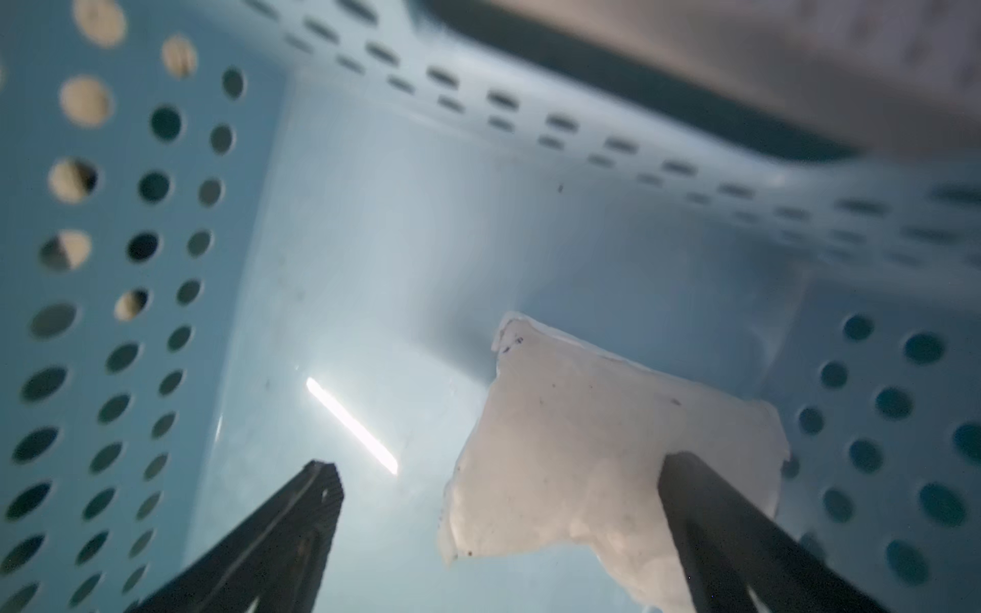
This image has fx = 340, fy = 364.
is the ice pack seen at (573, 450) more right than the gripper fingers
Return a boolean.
True
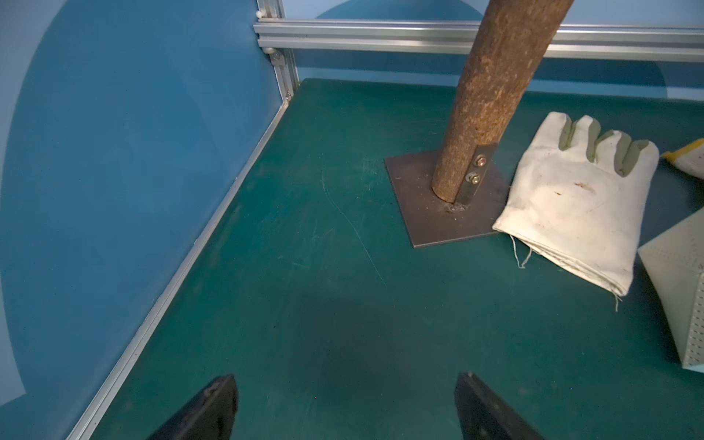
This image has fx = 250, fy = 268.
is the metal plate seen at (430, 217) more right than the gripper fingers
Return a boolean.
True
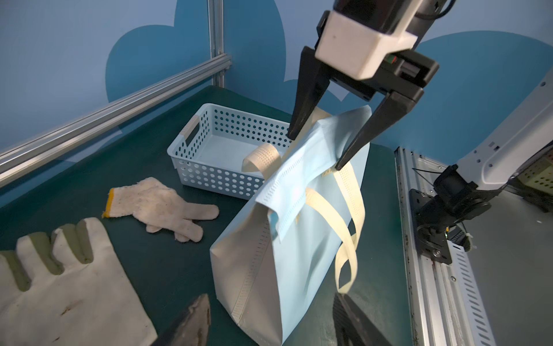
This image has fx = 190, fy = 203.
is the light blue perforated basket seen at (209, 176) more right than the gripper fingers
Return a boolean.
False
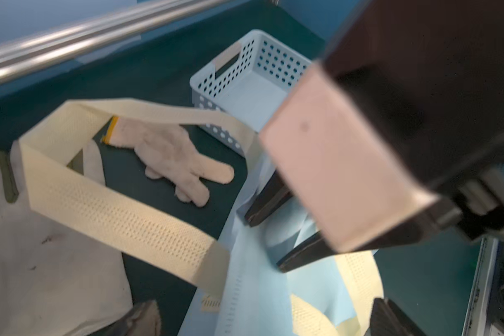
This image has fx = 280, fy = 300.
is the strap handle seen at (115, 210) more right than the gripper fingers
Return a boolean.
False
